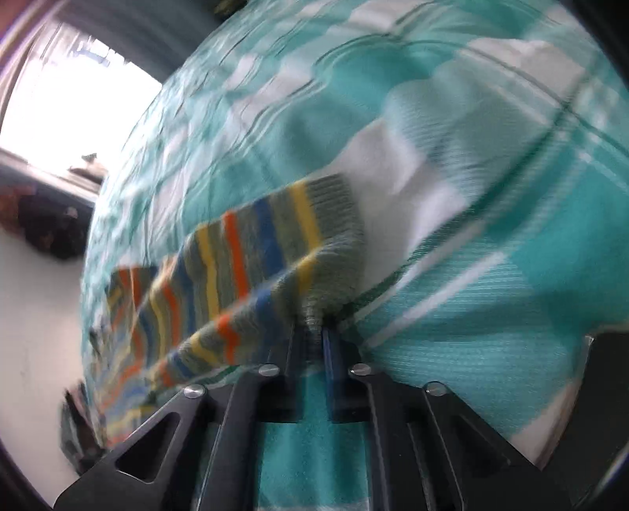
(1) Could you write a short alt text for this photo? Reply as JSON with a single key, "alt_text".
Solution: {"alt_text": "A black two-fingered gripper holding a striped knit item over a teal and white plaid bed covering"}
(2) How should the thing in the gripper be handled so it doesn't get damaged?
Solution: Grip it gently and lift without tugging, so the knit doesn't stretch or snag.
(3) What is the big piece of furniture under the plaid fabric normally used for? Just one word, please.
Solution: Sleeping
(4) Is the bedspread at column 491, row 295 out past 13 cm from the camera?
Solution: No
